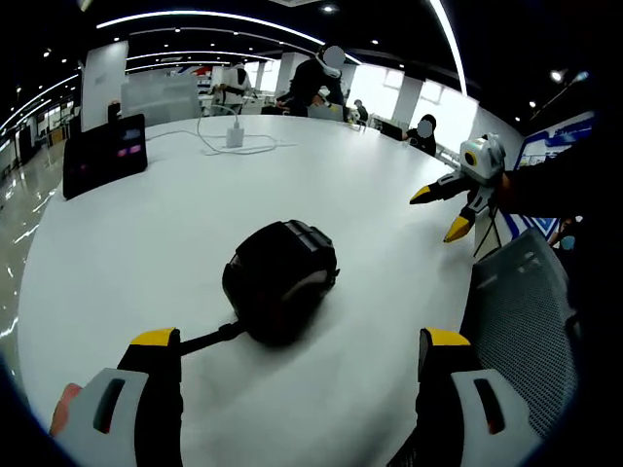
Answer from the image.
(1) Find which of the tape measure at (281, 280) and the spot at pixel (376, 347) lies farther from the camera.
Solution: the spot at pixel (376, 347)
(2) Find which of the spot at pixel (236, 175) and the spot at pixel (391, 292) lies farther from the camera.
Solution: the spot at pixel (236, 175)
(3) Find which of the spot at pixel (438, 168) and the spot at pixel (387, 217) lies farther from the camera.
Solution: the spot at pixel (438, 168)
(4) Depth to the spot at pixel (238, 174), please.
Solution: 383 millimeters
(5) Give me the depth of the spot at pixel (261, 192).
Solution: 345 millimeters
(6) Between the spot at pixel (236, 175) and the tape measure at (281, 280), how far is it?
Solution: 322 millimeters
